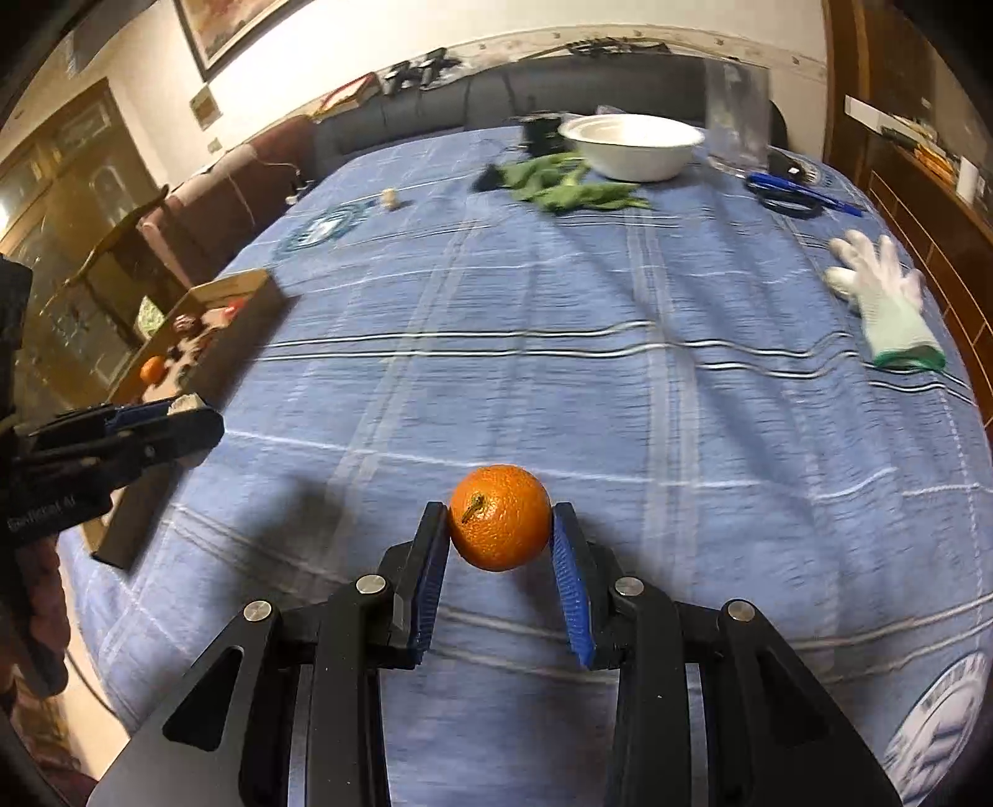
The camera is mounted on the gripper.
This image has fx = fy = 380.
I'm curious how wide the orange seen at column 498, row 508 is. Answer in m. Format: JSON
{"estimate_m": 0.030}

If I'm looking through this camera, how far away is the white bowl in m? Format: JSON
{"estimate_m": 0.262}

